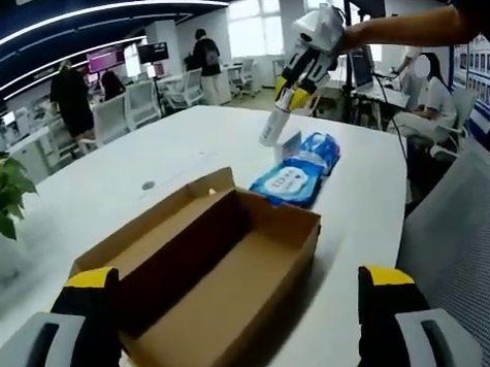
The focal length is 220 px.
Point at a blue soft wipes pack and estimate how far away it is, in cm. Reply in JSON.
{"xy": [292, 181], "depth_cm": 45.2}
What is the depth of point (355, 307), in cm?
23.2
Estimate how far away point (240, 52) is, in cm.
518.3
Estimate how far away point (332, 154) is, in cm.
53.1
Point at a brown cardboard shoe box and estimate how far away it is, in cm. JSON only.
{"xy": [207, 263], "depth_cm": 33.0}
